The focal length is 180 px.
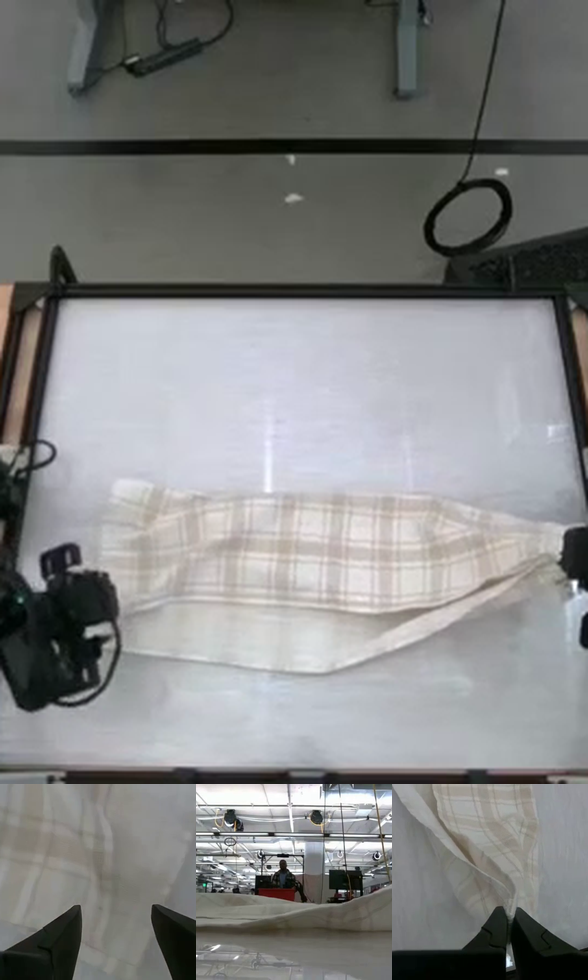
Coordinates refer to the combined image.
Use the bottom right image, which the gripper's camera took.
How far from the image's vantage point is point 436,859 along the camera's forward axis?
0.967 feet

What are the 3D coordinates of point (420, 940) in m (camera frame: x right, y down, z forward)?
(-0.110, 0.092, 0.279)

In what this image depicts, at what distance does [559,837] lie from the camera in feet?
1.095

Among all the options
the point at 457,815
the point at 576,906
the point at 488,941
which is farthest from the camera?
the point at 576,906

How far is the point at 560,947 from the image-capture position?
0.059 m

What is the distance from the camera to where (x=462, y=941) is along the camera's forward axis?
0.288 meters

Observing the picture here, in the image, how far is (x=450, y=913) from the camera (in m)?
0.290

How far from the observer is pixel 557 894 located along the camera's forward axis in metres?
0.322

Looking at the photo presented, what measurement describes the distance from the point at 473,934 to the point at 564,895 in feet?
0.587

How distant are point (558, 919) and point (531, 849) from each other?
0.453 ft

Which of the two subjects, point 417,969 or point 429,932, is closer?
point 417,969

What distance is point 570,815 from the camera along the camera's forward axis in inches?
13.46

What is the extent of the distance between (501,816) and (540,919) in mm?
190

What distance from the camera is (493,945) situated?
0.201 ft

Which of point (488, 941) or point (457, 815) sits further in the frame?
point (457, 815)

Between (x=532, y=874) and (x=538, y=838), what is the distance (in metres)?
0.071

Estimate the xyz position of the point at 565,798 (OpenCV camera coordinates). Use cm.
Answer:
(15.0, -16.5, 34.4)
